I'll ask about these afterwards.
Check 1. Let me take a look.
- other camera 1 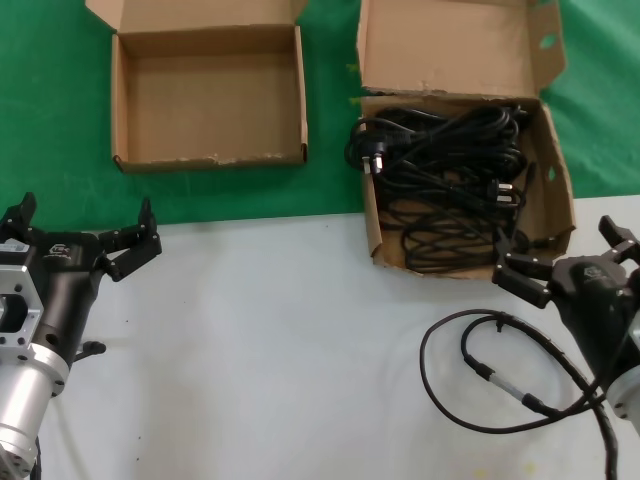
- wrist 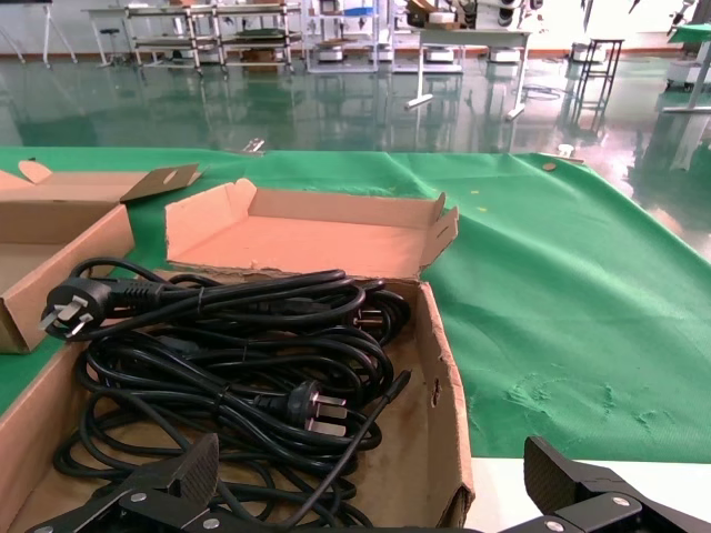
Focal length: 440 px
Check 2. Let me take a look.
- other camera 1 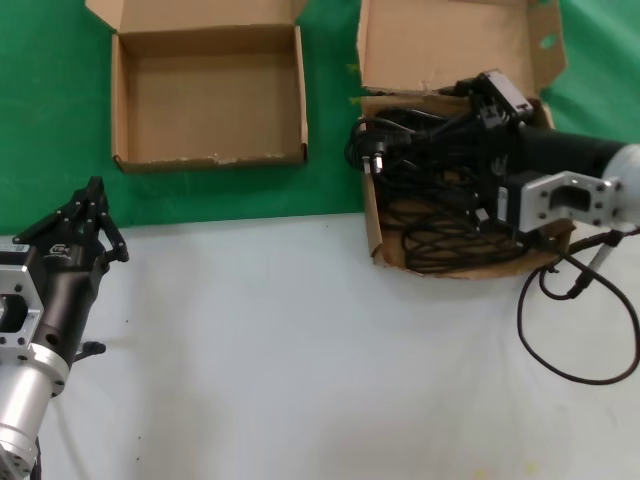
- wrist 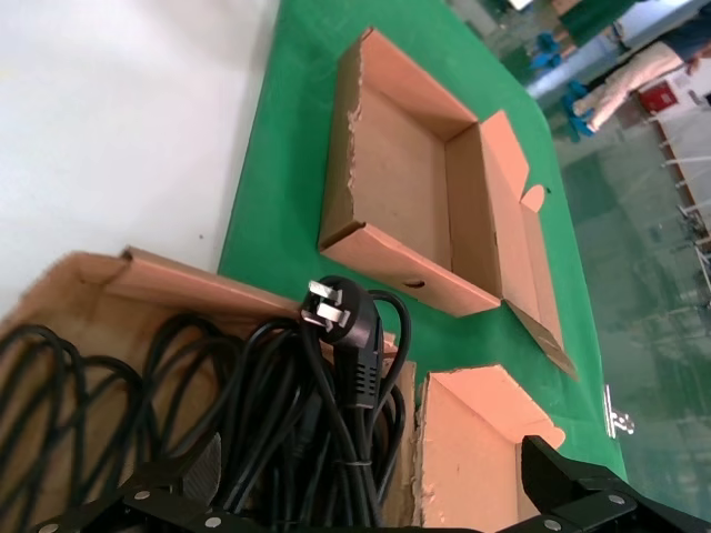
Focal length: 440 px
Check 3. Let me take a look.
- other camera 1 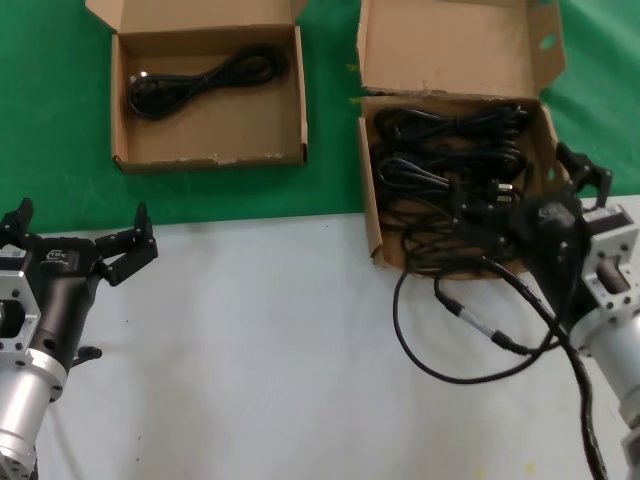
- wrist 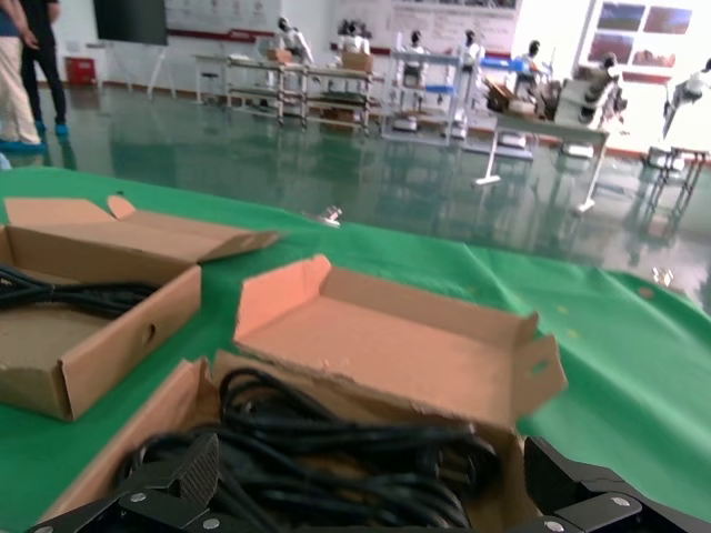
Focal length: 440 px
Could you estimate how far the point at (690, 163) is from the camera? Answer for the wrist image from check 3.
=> 3.840 metres or so.
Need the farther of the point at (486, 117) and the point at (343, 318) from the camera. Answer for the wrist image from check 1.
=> The more distant is the point at (486, 117).
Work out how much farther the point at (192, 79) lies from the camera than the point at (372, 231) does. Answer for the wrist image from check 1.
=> The gap is 4.086 metres.
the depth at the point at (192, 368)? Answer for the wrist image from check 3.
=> Its depth is about 0.313 metres.
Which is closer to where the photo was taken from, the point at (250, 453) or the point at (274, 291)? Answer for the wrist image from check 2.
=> The point at (250, 453) is closer.
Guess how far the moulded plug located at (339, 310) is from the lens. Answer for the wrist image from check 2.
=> 0.235 metres, roughly.
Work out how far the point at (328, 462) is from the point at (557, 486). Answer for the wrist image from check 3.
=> Roughly 0.195 metres.
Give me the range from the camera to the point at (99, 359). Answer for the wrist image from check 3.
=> I'd estimate 0.324 metres.
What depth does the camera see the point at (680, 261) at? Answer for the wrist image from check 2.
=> I'd estimate 4.224 metres.
